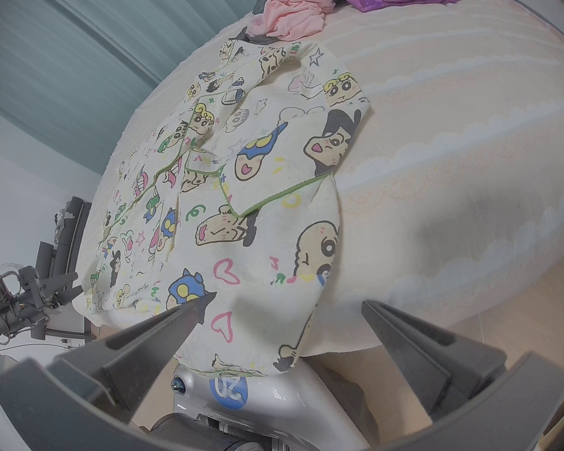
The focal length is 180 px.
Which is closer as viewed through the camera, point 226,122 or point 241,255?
point 241,255

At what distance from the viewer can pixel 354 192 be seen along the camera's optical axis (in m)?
0.11

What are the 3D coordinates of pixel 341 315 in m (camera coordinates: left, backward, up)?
(-0.034, -0.097, -0.052)

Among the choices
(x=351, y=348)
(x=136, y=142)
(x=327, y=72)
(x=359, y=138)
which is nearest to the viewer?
(x=351, y=348)

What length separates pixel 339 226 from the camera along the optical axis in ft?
0.35

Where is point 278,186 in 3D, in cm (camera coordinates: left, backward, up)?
(0.3, -12.0, 2.6)

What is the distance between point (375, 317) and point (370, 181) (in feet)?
0.26

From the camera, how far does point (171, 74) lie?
77.1cm

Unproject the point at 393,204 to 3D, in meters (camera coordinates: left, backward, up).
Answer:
(-0.066, -0.097, 0.012)

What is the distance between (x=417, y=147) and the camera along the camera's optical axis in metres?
0.10

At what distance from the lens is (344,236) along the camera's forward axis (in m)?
0.10

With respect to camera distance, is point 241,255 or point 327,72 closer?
point 241,255

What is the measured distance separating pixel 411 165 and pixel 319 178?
0.06 m

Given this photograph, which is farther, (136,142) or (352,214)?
(136,142)

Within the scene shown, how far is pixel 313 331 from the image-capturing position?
0.10 meters

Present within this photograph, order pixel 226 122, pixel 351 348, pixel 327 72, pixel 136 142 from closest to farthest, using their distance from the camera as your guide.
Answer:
1. pixel 351 348
2. pixel 327 72
3. pixel 226 122
4. pixel 136 142

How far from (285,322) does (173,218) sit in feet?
0.54

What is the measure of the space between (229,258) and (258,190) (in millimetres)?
53

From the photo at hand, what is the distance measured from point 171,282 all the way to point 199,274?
39mm

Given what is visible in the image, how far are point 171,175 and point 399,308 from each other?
0.28 meters

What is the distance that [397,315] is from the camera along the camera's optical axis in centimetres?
6.9

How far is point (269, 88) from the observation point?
18.4cm

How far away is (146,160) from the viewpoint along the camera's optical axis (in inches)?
11.79
